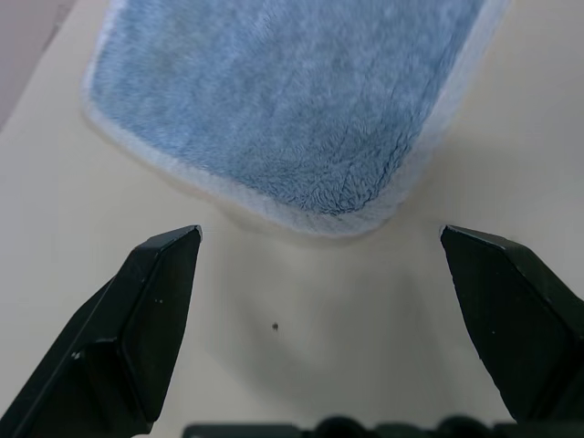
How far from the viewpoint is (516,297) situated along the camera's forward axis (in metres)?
0.071

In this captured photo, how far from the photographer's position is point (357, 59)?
0.477ft

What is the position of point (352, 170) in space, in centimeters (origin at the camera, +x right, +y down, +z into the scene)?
(2.3, -1.9, 13.7)

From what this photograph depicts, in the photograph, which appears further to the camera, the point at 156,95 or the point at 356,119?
the point at 156,95

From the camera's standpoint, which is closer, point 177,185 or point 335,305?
point 335,305

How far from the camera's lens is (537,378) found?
66mm

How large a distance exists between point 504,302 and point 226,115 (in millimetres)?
140

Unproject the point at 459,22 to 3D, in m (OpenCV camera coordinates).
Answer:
(0.062, -0.073, 0.132)

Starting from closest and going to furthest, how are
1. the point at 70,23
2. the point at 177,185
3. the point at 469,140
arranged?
the point at 469,140, the point at 177,185, the point at 70,23

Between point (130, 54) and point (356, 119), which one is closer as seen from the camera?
point (356, 119)

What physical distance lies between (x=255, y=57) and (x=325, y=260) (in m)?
0.102

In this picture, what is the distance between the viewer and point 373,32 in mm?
144

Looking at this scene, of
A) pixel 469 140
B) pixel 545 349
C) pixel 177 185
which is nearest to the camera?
pixel 545 349

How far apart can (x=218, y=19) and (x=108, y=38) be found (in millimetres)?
95

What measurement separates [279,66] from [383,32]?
0.047 m

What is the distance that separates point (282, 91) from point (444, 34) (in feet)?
0.221

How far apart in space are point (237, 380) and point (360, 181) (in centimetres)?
8.9

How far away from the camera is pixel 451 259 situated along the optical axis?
99 mm

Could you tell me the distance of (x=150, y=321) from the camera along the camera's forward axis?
0.068 meters

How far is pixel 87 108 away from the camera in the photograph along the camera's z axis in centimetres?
22.9

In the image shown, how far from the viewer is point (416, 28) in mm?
137

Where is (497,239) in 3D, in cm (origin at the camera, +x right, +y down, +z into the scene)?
(4.9, 0.5, 8.5)

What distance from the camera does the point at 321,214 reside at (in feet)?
0.459
